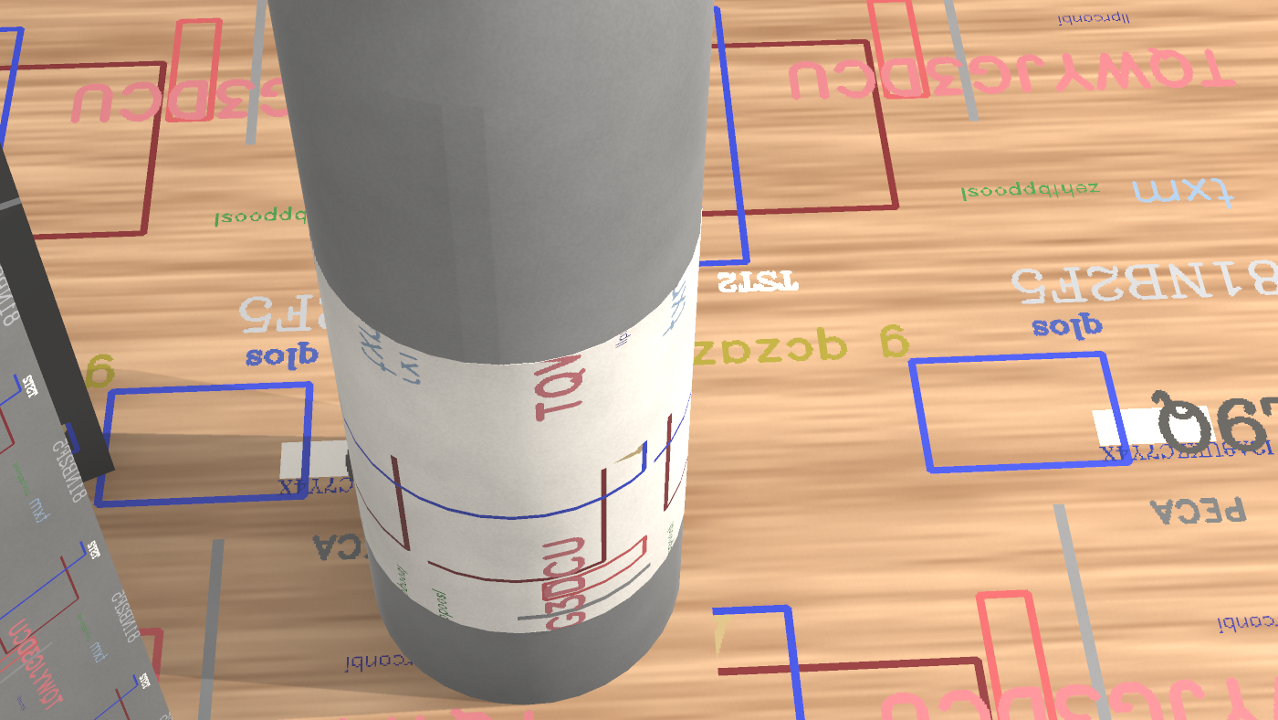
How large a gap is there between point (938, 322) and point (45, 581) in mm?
318

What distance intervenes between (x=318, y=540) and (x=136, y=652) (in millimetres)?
138

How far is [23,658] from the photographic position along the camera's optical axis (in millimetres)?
408

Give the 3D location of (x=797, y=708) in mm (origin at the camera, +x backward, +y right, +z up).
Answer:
(-546, 43, -95)

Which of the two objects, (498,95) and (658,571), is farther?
(658,571)

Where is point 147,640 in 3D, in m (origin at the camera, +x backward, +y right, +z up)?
(-0.555, -0.137, -0.078)

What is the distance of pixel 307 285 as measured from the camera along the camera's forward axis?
633 mm

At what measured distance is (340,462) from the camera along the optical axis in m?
0.592

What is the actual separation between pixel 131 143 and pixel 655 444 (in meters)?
0.276

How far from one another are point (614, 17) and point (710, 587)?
24.5 centimetres

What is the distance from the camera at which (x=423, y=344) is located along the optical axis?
16.56 inches

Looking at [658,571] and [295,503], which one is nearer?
[658,571]

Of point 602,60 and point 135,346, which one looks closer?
point 602,60

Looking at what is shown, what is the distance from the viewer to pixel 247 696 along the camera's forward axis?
1.789ft

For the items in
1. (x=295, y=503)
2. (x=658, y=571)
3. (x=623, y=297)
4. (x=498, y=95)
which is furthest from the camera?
(x=295, y=503)

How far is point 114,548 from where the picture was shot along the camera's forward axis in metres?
0.573

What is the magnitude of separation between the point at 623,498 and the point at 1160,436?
20.3cm

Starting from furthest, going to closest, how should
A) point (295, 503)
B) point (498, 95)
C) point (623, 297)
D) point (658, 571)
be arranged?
point (295, 503), point (658, 571), point (623, 297), point (498, 95)

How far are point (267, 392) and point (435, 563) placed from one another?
13.5 cm

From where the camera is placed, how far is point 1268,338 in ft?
2.051

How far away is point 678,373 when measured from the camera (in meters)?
0.465

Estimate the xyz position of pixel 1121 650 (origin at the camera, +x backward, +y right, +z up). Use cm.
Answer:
(-55.8, 13.5, -8.1)

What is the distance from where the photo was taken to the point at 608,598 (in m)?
0.513
